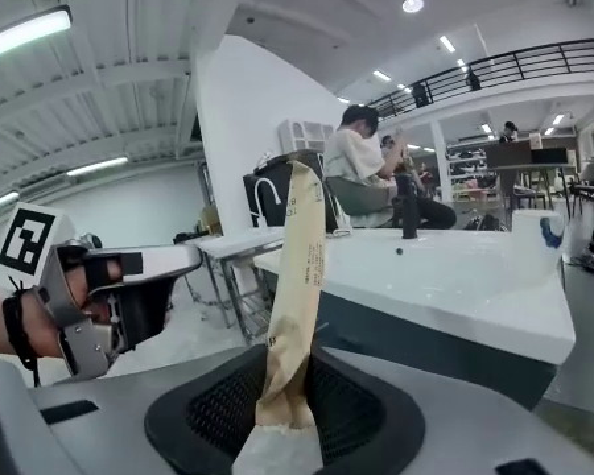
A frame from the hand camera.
viewer distance to the spot at (354, 193) - 1052 mm
more distant of the spot at (433, 290) / the spot at (415, 116) - the spot at (415, 116)
Euclidean the spot at (433, 290)–the spot at (415, 116) - 6391 mm
estimated depth of the spot at (401, 251) - 432 mm
far object the spot at (333, 104) vs the spot at (298, 140) - the spot at (333, 104)
